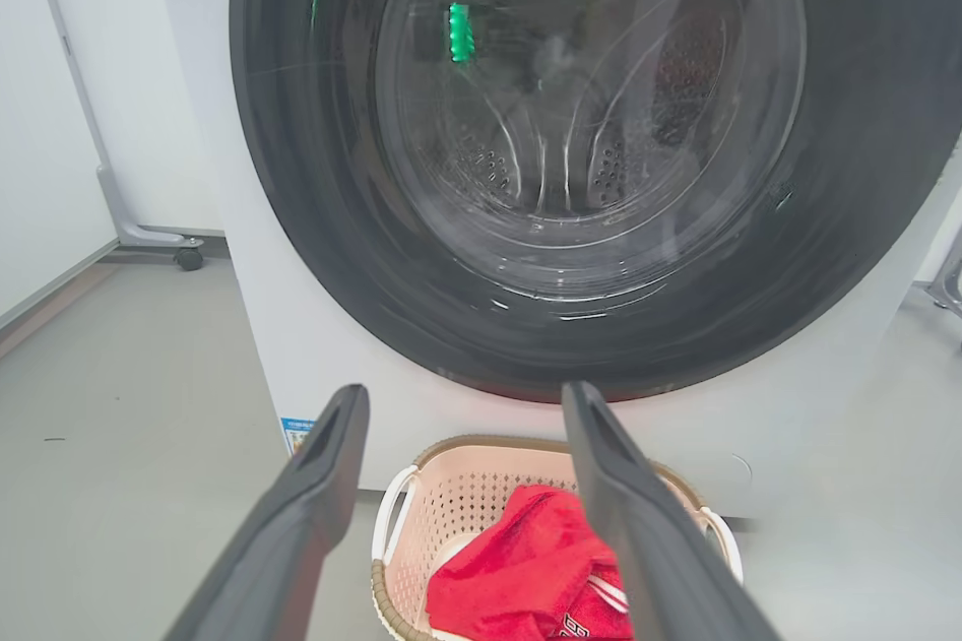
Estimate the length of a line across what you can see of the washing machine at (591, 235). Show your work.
True size ≈ 57.7 cm
Opposite edges: (227, 235), (933, 235)
Apparent size = 933 - 227 = 706 px
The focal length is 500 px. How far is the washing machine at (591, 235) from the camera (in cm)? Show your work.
Distance from the camera = focal length · true size / apparent size = 500 · 57.7 / 706 = 40.9 cm
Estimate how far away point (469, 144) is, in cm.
40.3
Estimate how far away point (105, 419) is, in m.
0.648
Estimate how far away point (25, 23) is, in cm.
75.4
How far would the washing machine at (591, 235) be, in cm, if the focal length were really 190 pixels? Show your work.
Distance from the camera = focal length · true size / apparent size = 190 · 57.7 / 706 = 15.5 cm
